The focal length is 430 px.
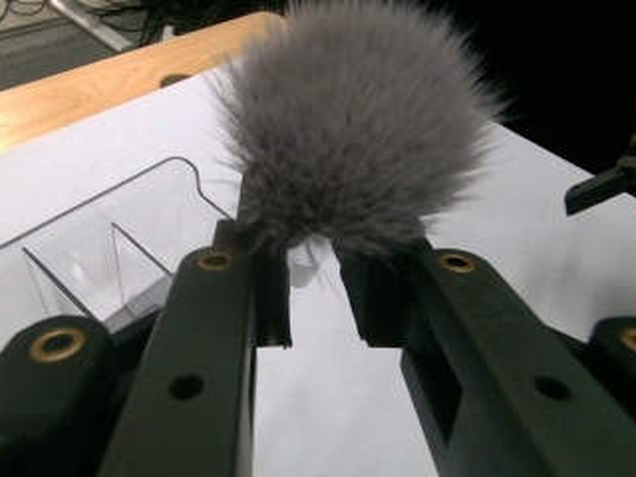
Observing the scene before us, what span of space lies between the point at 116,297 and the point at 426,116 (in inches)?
8.91

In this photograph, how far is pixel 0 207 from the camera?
0.922ft

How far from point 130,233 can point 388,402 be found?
0.602 feet

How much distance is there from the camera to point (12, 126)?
359mm

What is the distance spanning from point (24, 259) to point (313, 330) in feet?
0.576

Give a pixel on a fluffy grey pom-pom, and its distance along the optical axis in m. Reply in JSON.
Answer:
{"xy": [352, 128], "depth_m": 0.084}

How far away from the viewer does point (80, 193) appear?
0.308 metres

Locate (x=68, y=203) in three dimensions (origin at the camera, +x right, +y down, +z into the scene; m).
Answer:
(-0.181, -0.025, 0.299)

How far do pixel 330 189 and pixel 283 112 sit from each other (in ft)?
0.059

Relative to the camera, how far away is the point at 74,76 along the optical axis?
42.5cm

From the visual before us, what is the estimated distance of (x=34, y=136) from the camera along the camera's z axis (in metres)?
0.359

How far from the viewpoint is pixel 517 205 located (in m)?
0.447

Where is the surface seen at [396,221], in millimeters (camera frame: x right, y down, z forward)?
(15, -3, 87)

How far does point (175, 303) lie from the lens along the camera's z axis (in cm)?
6.9

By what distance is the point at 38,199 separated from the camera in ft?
0.966

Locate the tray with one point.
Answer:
(64, 269)

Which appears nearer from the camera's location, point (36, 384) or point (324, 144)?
point (36, 384)

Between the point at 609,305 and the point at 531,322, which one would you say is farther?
the point at 609,305

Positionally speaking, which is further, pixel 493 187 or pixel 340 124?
pixel 493 187
